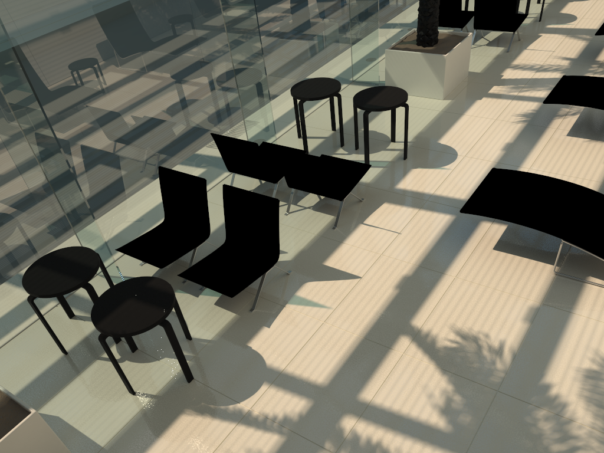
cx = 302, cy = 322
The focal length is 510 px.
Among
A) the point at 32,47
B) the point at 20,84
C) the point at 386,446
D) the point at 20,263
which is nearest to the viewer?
the point at 386,446

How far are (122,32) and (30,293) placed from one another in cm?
275

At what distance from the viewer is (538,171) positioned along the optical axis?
6229 millimetres

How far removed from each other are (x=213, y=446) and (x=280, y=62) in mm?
5540

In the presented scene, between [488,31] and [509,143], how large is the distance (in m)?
4.45

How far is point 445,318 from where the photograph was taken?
4.70 m

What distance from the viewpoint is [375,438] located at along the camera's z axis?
12.8 feet

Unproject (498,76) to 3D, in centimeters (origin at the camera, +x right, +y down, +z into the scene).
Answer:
(316, -395, 828)

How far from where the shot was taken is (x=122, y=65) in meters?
5.18

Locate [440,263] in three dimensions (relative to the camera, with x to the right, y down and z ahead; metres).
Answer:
(1.42, -0.60, 5.25)

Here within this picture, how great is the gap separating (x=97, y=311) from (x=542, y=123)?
632 cm

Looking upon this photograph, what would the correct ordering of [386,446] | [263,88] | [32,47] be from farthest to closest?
[263,88], [32,47], [386,446]

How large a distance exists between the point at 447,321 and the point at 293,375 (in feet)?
4.89

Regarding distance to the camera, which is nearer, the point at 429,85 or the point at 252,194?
the point at 252,194

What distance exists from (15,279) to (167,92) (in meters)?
2.61

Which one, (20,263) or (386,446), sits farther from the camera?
(20,263)

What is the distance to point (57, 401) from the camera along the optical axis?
4.54m

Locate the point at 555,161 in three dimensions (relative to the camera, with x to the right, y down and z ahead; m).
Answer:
(3.13, -1.97, 6.33)

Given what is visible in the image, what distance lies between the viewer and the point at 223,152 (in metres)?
6.20

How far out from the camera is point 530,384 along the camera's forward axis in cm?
410

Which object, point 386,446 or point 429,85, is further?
point 429,85

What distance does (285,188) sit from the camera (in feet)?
21.7

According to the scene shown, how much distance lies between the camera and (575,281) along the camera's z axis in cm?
484
